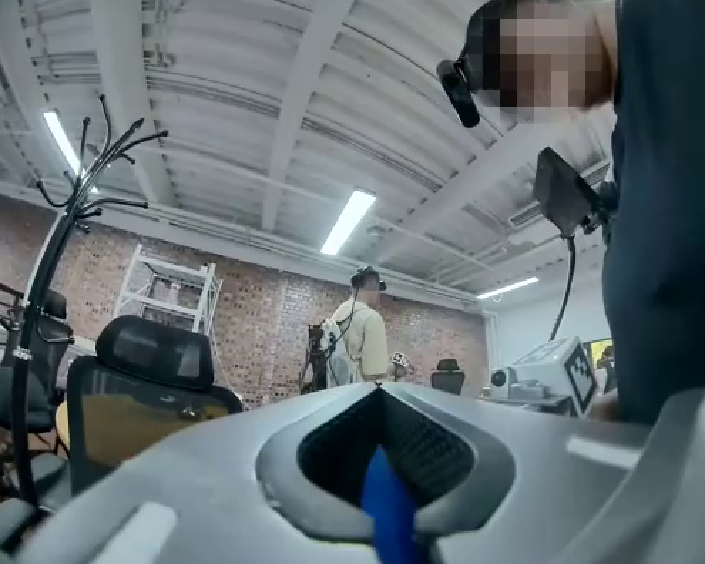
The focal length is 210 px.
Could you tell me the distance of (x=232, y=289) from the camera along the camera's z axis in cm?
265.6

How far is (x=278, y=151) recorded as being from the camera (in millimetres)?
1924

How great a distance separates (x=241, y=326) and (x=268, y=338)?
372 millimetres

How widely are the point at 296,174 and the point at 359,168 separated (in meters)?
0.737

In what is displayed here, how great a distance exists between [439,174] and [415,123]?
26.46 inches

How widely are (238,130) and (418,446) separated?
8.750ft

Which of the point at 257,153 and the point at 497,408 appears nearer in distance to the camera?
the point at 497,408

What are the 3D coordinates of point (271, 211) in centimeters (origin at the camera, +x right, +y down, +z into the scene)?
(-108.3, -92.2, 270.5)

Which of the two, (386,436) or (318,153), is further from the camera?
(318,153)

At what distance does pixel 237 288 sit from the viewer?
268.5 cm

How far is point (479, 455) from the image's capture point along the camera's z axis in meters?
0.046

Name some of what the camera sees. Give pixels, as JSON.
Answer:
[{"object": "thin blue strip", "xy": [390, 524]}, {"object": "coat rack", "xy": [64, 232]}]

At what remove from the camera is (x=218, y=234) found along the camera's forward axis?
2693 mm

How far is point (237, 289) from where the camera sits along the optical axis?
2.680 meters

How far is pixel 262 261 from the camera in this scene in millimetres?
2909

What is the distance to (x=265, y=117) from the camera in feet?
5.547

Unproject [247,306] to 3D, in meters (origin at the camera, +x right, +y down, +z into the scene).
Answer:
(-1.368, 0.328, 2.682)

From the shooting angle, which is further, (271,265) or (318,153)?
(271,265)
